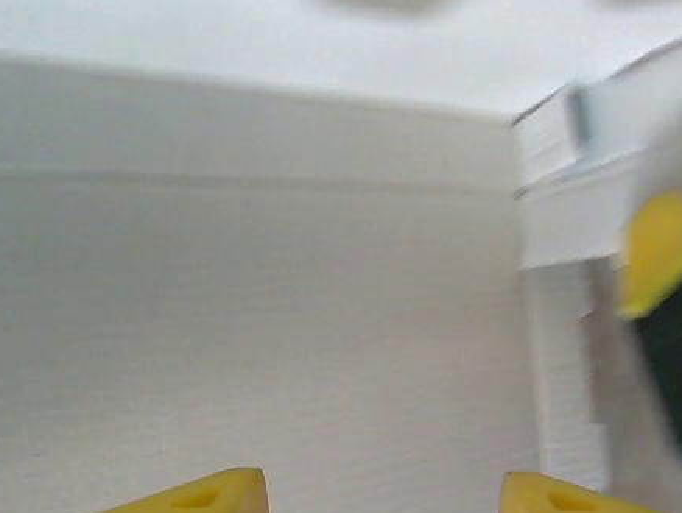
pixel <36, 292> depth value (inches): 6
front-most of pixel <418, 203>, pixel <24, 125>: pixel <24, 125>
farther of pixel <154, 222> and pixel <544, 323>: pixel <544, 323>
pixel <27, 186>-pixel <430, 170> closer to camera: pixel <27, 186>
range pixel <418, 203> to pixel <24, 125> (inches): 4
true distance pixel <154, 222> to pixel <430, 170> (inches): 4
